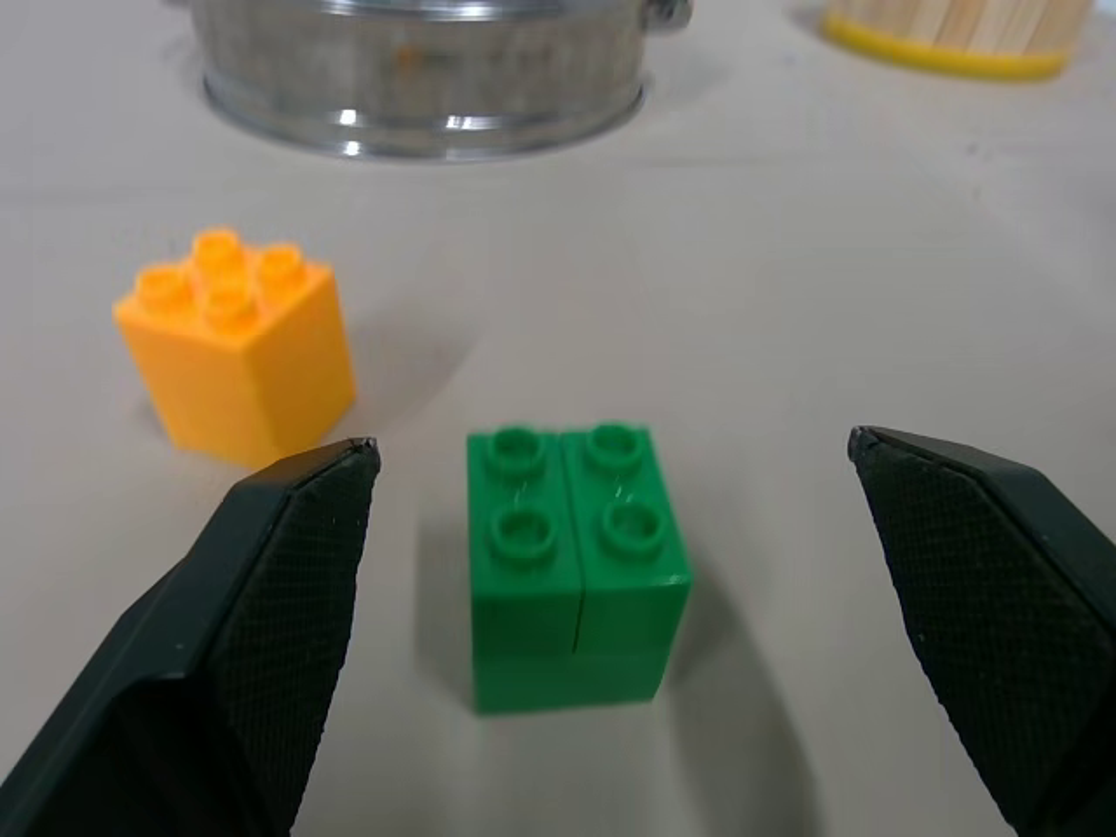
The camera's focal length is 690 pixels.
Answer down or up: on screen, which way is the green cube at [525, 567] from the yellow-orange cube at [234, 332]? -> Down.
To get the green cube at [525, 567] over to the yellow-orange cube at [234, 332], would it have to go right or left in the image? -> Left.
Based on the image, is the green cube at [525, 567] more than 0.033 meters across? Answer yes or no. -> No.
